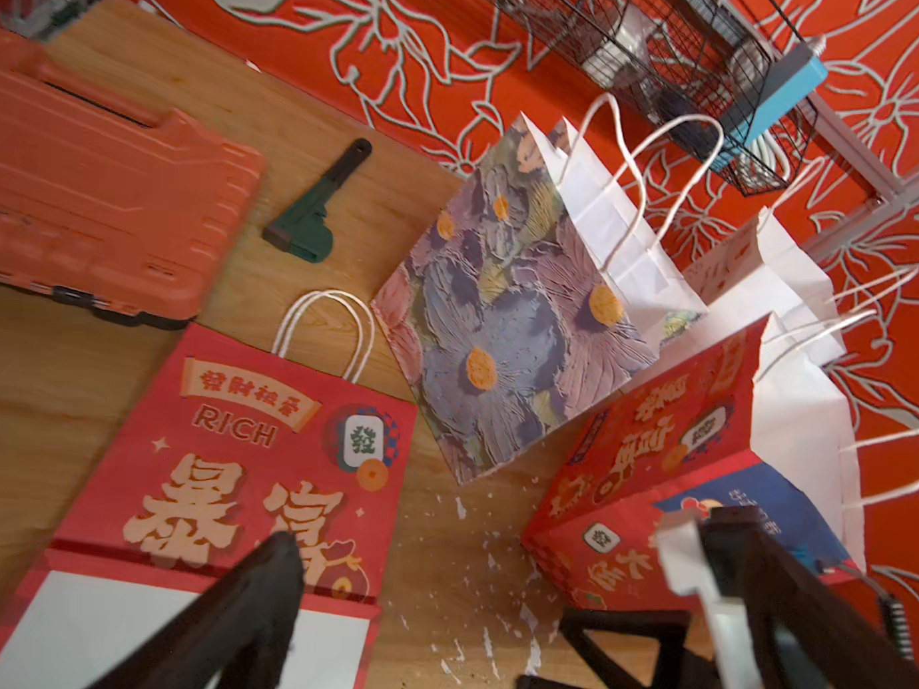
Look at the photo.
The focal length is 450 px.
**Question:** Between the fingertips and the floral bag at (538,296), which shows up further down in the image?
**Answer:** The fingertips

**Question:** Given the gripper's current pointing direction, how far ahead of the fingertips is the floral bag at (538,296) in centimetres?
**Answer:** 24.7 centimeters

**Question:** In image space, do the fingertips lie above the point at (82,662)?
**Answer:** Yes

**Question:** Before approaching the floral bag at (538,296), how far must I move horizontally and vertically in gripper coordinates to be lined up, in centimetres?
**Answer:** Right: 1.7 centimeters, down: 6.7 centimeters

